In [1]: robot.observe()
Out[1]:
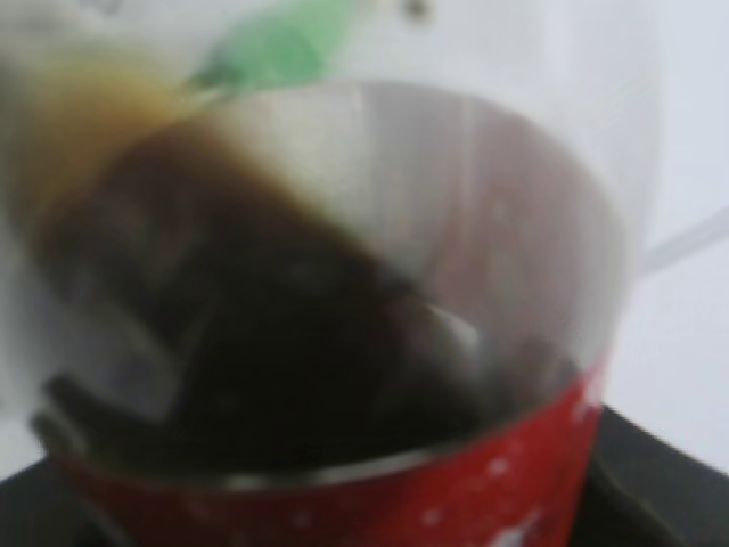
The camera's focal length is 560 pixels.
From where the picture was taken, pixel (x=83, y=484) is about 6.8 cm away.
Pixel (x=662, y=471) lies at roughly 6.7 cm from the camera.
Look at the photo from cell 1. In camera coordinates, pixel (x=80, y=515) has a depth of 6.1 cm.
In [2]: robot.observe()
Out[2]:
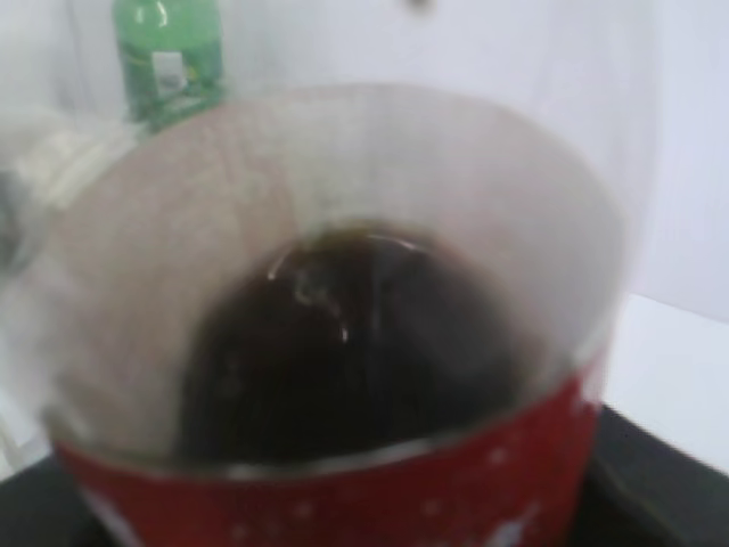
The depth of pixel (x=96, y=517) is 6.0 cm.
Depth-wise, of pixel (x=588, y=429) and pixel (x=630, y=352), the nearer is pixel (x=588, y=429).
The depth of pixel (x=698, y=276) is 37.7 cm.
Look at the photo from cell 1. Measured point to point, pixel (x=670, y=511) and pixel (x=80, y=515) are 6.2 cm apart.
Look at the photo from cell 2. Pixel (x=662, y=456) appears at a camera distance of 7.1 cm.
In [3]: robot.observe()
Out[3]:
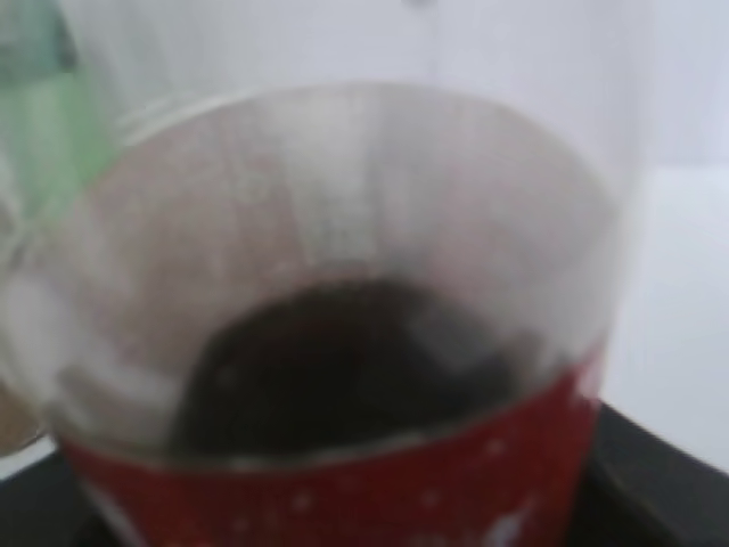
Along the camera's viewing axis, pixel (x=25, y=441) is 22.6 cm out.
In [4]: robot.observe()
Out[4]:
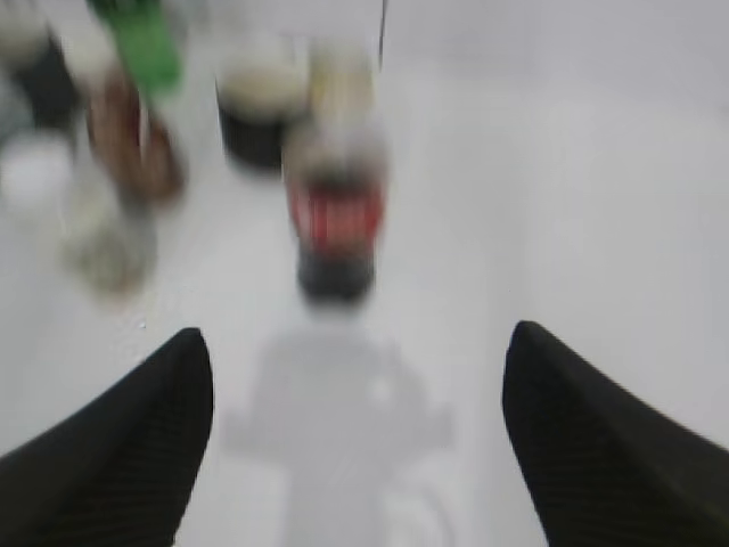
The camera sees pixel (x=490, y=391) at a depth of 44.3 cm.
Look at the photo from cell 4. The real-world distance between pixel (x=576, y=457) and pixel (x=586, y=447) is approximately 0.5 cm.
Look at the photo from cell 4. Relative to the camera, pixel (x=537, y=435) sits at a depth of 10.2 cm.
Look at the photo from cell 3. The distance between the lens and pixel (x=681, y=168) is 36.4 cm.
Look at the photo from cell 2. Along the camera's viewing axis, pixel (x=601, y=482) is 6.5 cm out.
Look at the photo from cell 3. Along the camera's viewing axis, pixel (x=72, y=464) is 7.3 cm out.
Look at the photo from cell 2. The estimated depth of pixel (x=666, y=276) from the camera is 38.8 cm.
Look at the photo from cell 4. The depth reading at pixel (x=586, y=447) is 8.2 cm.
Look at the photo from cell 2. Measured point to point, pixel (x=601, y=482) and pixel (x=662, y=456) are 1.2 cm apart.
